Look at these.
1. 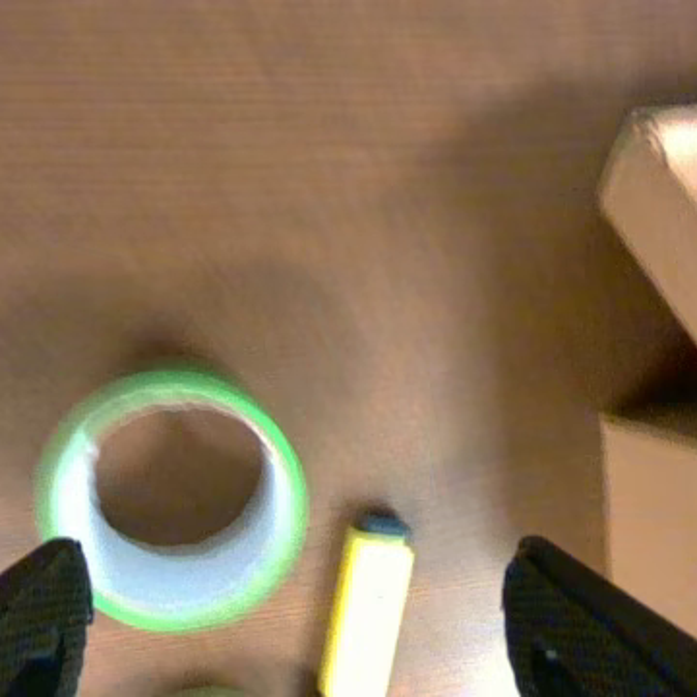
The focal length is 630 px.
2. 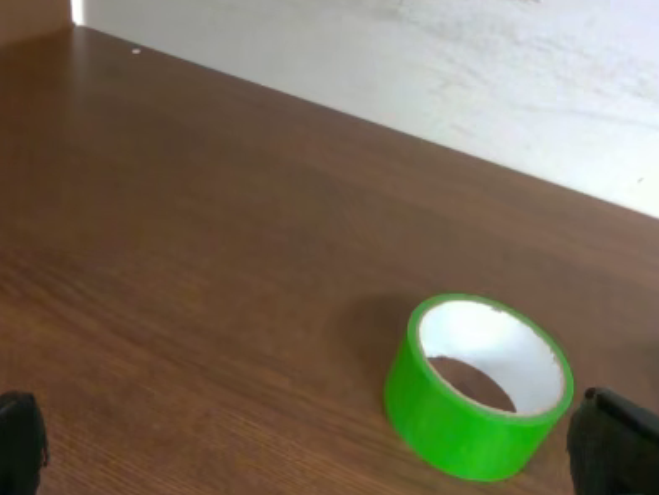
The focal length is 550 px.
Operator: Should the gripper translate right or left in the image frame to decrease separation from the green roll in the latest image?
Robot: right
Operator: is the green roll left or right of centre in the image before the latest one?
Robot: left
